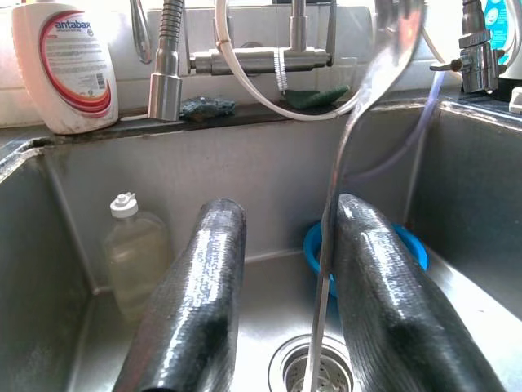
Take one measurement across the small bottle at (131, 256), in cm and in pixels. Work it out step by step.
True size ≈ 7.2 cm
Endpoints: (107, 260), (170, 250)
Size in pixels = √((170 - 107)² + (260 - 250)²) = 64 px
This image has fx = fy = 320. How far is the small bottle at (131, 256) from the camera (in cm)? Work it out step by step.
Distance = focal length × true size / size in pixels = 320 × 7.2 / 64 = 36.0 cm
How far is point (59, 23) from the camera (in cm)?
33.0
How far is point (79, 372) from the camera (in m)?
0.347
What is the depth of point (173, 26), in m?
0.234
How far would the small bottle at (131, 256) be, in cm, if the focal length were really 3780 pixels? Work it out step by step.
Distance = focal length × true size / size in pixels = 3780 × 7.2 / 64 = 425.2 cm
